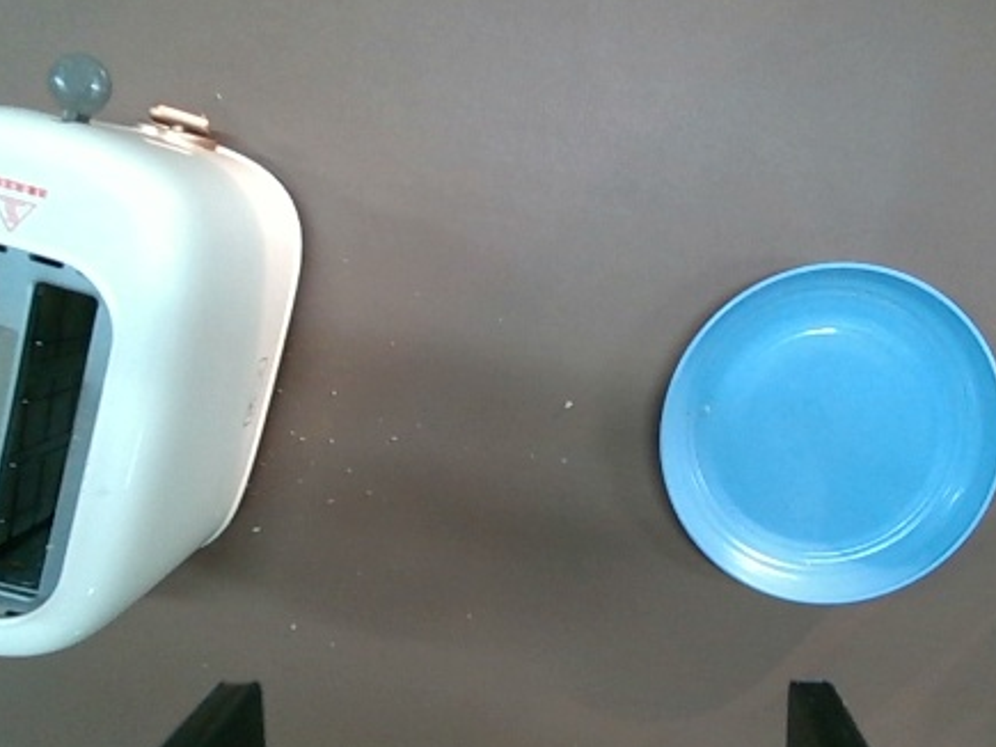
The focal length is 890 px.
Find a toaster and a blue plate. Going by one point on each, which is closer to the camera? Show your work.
Toaster: at (131, 253), depth: about 34.0 cm
Blue plate: at (834, 429), depth: about 52.4 cm
Compare the depths: 34.0 < 52.4
Closer to the camera: toaster
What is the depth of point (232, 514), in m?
0.51
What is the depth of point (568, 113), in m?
0.49
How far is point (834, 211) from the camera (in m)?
0.51
